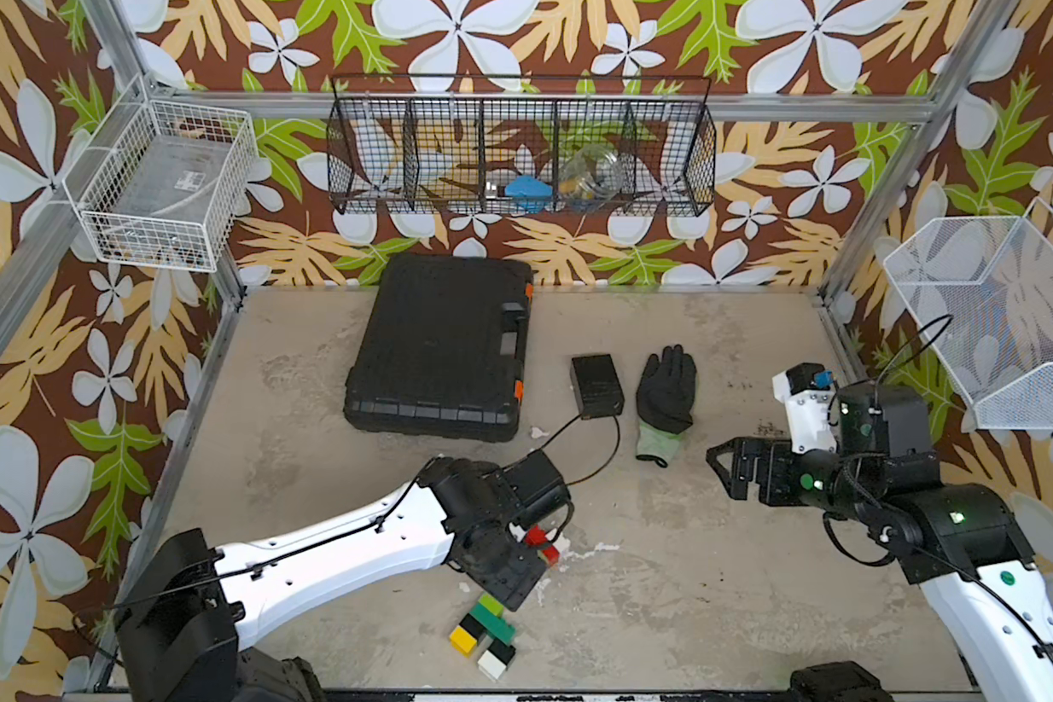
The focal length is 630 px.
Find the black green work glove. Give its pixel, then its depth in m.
(666, 394), 1.059 m
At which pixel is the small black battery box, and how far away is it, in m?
(599, 395), 1.013 m
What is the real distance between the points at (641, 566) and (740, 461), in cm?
31.9
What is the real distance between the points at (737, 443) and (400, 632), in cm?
50.7
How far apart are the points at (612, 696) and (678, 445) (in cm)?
38.6
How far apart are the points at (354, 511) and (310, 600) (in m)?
0.073
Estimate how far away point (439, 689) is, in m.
0.792
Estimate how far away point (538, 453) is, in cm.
63.0
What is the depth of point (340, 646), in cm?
82.1
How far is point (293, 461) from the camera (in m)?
0.992
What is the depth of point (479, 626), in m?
0.805
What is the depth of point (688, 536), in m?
0.924
